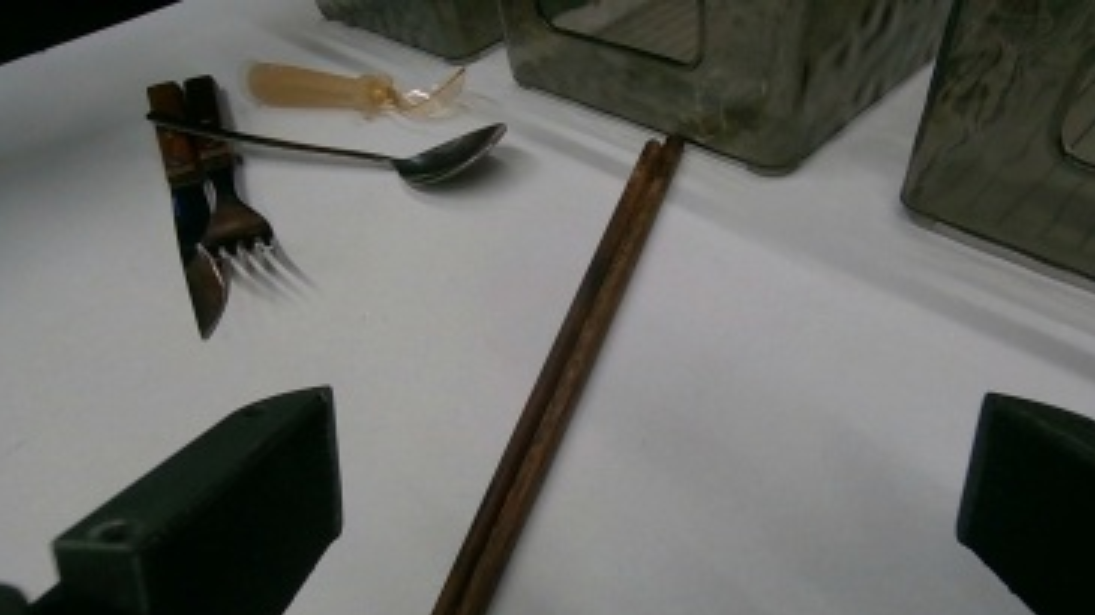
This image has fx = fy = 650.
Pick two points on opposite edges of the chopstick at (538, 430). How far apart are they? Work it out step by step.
Physical size ≈ 1.3 cm
Opposite edges: (516, 421), (560, 440)
Size in the image = √((560 − 516)² + (440 − 421)²) = 48 px
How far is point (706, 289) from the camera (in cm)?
19.4
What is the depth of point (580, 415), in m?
0.171
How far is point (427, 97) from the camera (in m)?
0.302
